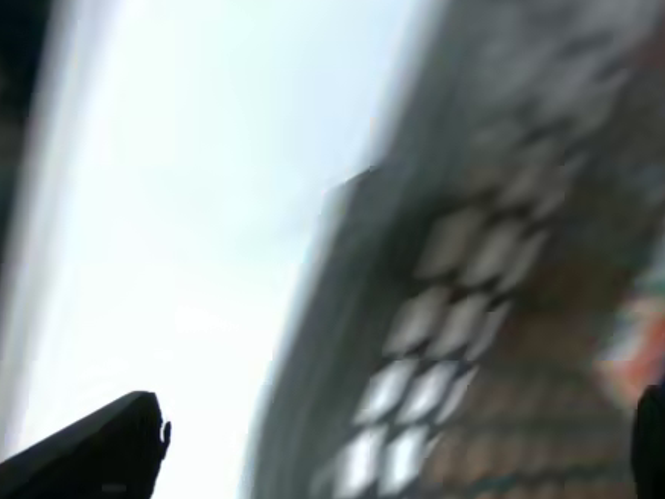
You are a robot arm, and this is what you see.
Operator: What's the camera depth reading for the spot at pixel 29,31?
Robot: 272 mm
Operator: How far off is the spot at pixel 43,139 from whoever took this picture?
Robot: 291 mm
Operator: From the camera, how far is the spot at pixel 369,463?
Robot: 223 mm
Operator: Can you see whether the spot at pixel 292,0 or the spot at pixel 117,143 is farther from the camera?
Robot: the spot at pixel 117,143
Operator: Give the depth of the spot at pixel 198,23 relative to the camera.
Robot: 260 mm
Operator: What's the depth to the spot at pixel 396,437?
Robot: 226 mm
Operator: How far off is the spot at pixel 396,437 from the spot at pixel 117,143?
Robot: 219 mm
